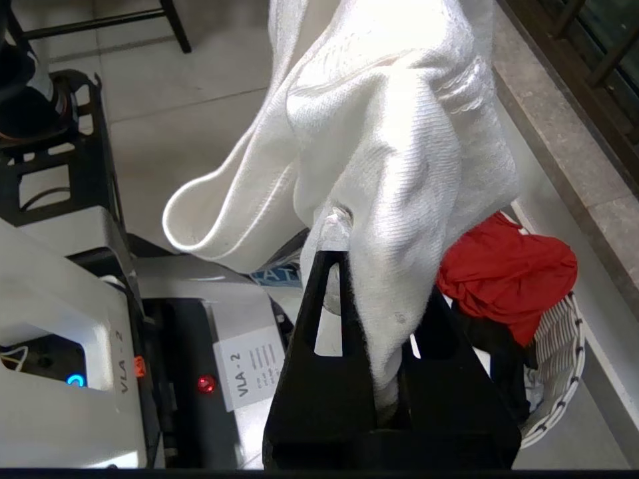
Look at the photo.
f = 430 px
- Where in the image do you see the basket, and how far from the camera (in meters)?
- [554, 362], 0.597 metres
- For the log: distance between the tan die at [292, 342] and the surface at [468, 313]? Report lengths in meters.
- I can't see the tan die here.
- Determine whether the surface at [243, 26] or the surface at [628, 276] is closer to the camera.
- the surface at [628, 276]
